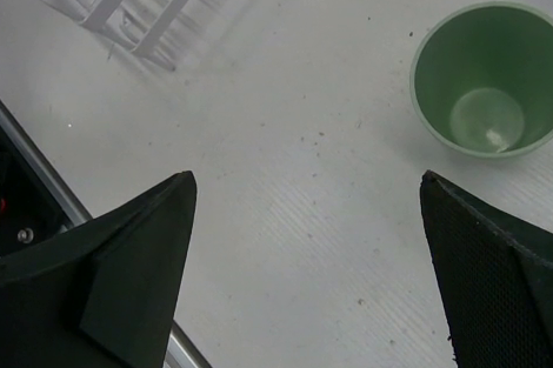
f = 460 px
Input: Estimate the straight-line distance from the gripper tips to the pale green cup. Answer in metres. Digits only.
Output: 0.200
